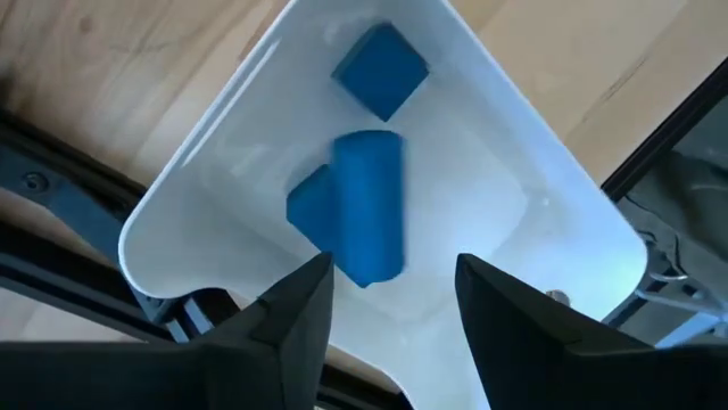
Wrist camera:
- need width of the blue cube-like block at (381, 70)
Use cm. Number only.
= 3.4
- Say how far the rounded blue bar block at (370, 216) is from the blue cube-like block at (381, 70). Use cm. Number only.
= 6.9
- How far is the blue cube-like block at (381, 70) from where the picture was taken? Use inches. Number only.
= 6.7
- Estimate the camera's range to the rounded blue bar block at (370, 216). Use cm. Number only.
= 18.2
